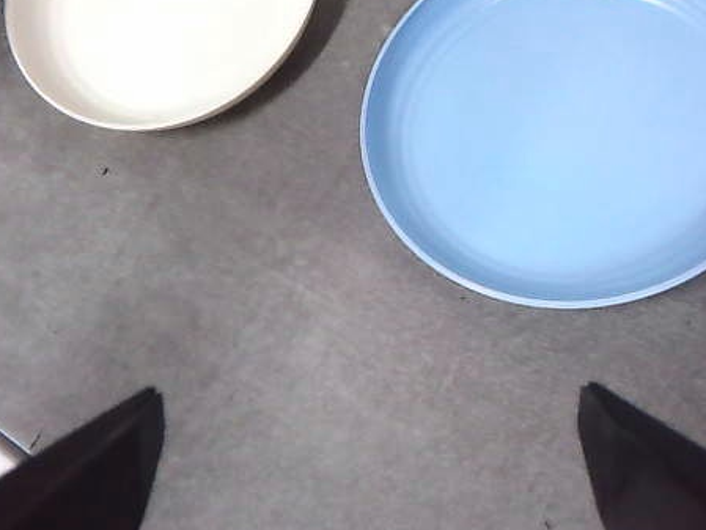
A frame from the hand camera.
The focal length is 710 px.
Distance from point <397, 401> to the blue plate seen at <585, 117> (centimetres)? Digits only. 16.7
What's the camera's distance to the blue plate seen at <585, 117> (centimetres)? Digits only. 34.5
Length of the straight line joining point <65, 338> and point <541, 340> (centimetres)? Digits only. 26.0
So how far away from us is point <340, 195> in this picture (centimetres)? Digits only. 37.8
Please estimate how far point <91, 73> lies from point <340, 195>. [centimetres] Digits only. 18.9
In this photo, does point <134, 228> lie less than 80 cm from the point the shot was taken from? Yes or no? Yes
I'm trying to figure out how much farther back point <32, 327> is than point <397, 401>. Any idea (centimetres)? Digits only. 7.7
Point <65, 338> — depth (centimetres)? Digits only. 40.5
